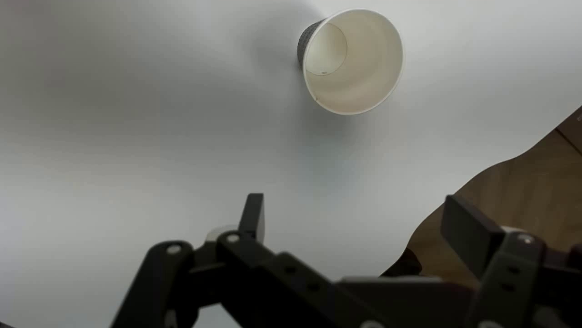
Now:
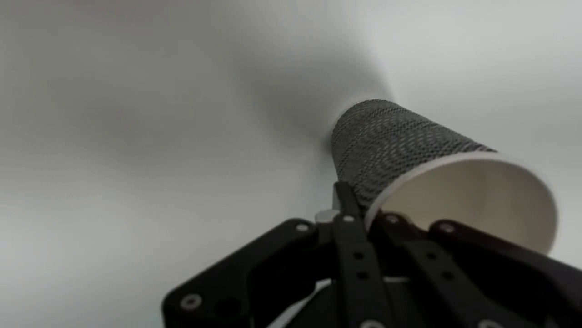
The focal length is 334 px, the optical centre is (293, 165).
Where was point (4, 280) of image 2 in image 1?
[137, 204]
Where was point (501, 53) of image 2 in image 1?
out of view
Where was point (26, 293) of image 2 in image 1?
[152, 211]
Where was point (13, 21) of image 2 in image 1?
[109, 24]
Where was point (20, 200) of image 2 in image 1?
[134, 141]
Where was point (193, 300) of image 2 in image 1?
on the gripper
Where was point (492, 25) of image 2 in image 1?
out of view
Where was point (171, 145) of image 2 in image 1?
[211, 76]
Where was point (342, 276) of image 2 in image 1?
on the gripper
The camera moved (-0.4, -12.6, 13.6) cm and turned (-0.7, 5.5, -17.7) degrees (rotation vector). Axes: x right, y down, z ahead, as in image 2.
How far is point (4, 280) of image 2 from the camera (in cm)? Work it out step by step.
Match in image 1: (137, 204)
Lens distortion: small
Corrected for the turn = (137, 204) rotated by (0.7, -5.5, 17.7) degrees = (92, 145)
Parallax in y = 145 − 280 = -135 px
Pixels from centre = 145 − 165 = -20 px
Depth = (focal length × move down − pixels from centre × move ahead) ÷ parallax = (334 × (-12.6) − (-20) × 13.6) ÷ (-135) = (-4208.4 − (-272)) ÷ (-135) = -3936.4 ÷ (-135) = 29.2 cm
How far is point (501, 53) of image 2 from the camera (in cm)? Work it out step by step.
Match in image 1: out of view, so can't triangulate
Depth ≈ 24.2 cm
